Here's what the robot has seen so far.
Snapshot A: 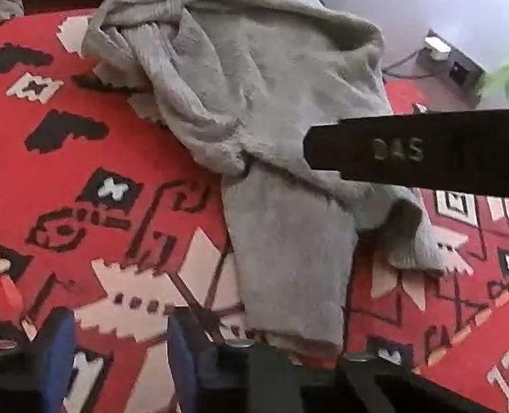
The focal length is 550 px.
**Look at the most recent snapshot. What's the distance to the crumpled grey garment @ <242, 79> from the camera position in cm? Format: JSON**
{"result_cm": 27.0}

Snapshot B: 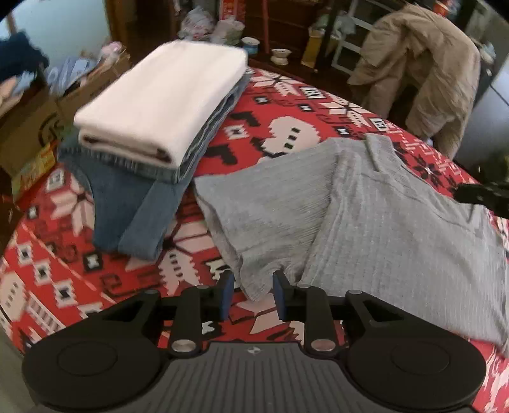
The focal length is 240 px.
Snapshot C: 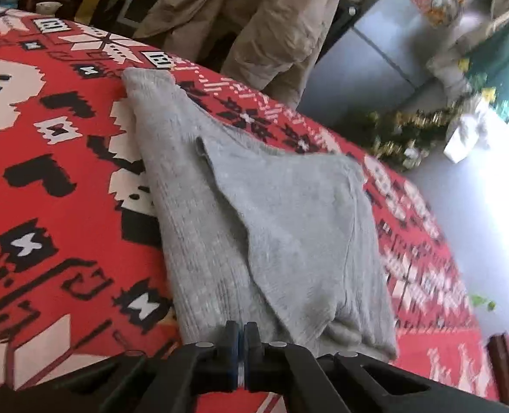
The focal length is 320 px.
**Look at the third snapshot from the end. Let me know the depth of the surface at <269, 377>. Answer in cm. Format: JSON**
{"result_cm": 9.2}

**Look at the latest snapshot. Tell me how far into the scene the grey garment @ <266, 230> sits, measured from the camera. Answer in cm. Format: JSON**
{"result_cm": 20.5}

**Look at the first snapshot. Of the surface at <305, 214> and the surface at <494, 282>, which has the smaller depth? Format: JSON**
{"result": "surface at <305, 214>"}

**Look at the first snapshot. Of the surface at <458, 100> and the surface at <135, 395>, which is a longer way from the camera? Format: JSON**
{"result": "surface at <458, 100>"}

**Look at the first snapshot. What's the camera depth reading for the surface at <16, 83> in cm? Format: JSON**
{"result_cm": 26.9}

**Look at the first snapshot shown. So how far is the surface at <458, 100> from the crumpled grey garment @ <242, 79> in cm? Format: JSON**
{"result_cm": 88.6}

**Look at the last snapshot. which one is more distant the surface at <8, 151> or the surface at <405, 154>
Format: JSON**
{"result": "surface at <405, 154>"}

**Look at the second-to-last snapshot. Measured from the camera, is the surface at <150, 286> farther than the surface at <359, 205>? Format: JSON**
{"result": false}

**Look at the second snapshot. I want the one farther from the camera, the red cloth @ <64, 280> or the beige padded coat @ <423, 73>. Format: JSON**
{"result": "beige padded coat"}

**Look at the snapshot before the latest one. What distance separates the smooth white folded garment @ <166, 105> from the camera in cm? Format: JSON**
{"result_cm": 20.6}

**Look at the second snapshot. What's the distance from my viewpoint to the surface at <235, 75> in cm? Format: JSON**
{"result_cm": 26.4}

